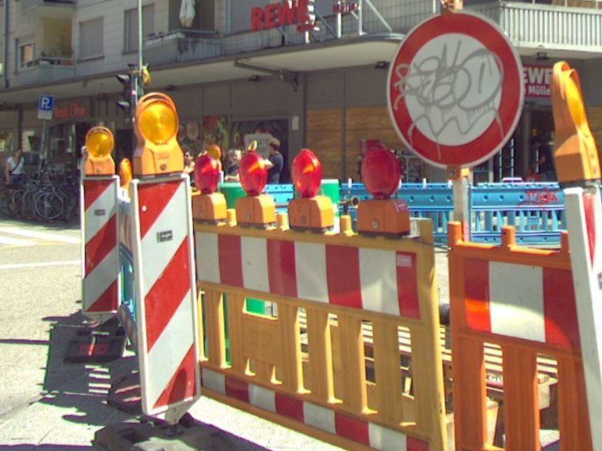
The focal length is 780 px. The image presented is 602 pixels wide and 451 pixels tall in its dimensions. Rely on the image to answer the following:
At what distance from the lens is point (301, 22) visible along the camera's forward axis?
15.3 m

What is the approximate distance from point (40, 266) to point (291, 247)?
4.38 meters

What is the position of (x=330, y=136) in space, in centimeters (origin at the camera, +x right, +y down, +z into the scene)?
(66, -198, 1757)

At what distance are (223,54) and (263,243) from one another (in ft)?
32.2

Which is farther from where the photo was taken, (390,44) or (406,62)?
(406,62)

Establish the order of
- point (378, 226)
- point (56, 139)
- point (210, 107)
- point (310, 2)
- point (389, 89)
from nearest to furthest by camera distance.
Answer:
point (378, 226)
point (310, 2)
point (389, 89)
point (210, 107)
point (56, 139)

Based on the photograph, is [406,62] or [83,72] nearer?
[406,62]

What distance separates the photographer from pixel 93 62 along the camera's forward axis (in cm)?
2400

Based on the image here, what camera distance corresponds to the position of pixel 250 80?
19153 millimetres

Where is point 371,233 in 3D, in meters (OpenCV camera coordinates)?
(0.60, 0.06, 6.79)

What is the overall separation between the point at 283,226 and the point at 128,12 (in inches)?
542

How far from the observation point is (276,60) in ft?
52.8

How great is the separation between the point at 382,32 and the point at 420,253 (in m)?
5.39

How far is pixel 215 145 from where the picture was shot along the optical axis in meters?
20.5

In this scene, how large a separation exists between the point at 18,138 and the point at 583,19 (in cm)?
2189

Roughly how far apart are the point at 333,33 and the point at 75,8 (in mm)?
11815

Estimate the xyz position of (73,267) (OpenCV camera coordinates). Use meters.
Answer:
(-3.29, 0.57, 11.32)

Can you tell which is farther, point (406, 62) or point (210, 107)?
point (210, 107)

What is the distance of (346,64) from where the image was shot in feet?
53.1

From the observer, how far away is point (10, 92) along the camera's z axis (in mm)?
26613

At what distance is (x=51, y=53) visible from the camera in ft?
90.1

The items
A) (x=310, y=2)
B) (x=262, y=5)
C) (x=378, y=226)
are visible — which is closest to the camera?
(x=378, y=226)

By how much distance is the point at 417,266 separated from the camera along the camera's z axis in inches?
463
